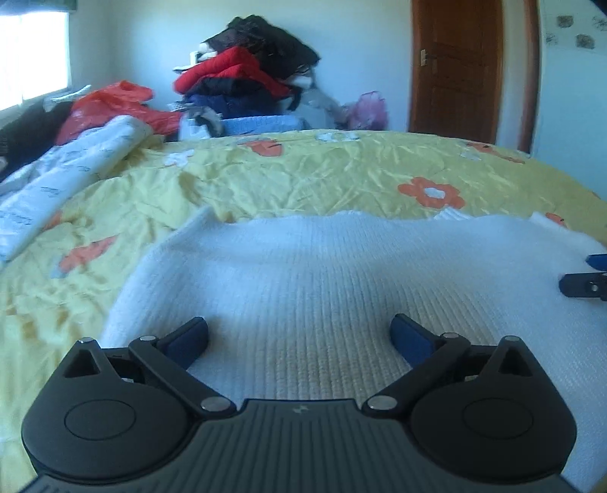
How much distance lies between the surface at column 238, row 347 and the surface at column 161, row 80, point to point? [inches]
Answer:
103.4 in
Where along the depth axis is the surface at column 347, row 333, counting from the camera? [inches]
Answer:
5.5 in
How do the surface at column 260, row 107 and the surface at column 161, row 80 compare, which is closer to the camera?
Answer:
the surface at column 260, row 107
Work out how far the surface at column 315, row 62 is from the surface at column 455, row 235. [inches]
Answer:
84.1 in
